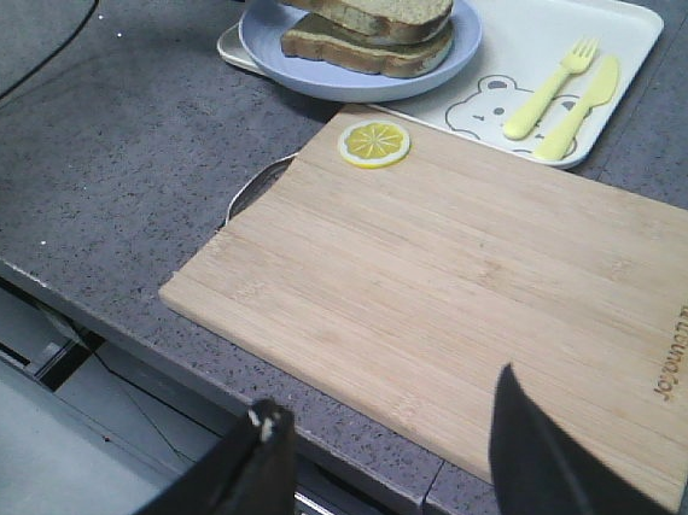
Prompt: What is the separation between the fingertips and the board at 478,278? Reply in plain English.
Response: Straight-line range from the fingertips to the board at 478,278: 282 millimeters.

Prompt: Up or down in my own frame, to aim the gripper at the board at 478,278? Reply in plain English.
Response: For pointing at the board at 478,278, the required vertical shift in gripper coordinates is down.

